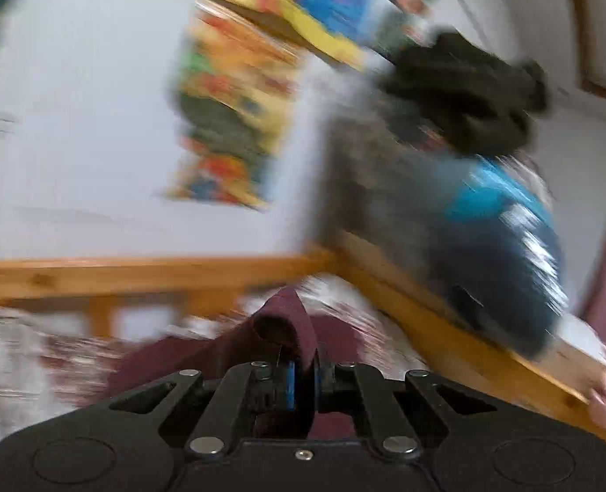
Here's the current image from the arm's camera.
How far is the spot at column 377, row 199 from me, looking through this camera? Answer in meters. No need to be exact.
~0.66m.
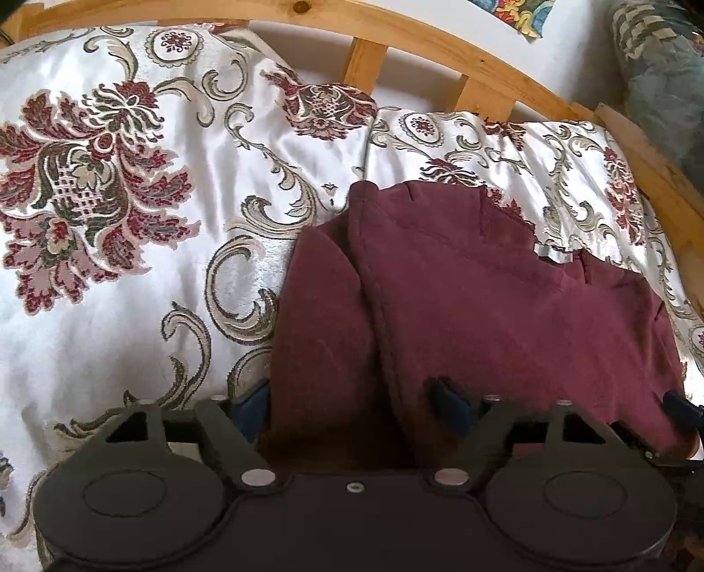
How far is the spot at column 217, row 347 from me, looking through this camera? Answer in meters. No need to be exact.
~0.16m.
